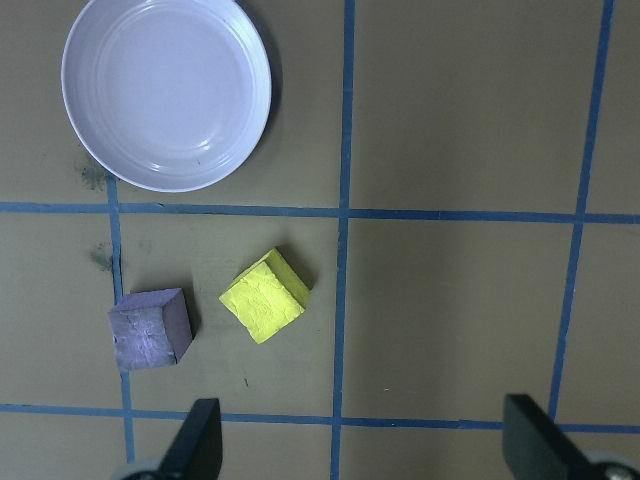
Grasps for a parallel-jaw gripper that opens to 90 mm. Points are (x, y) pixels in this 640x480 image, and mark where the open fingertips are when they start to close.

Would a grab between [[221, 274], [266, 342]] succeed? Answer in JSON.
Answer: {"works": true}

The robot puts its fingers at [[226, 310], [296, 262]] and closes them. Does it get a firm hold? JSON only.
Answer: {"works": true}

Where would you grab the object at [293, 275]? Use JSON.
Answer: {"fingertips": [[231, 315], [300, 265]]}

